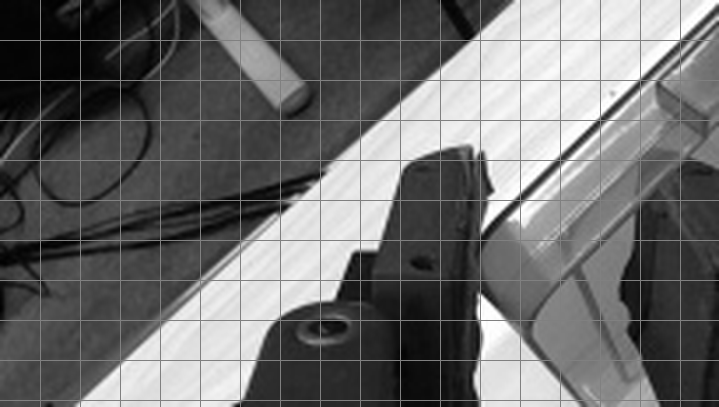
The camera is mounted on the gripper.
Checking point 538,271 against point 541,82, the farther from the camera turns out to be point 541,82.
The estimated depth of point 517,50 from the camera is 0.4 meters.
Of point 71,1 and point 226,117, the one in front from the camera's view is point 226,117.
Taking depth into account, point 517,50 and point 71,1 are 1.7 meters apart.
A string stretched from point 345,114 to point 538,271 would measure 1.3 meters.
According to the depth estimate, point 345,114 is 1.4 meters from the camera.
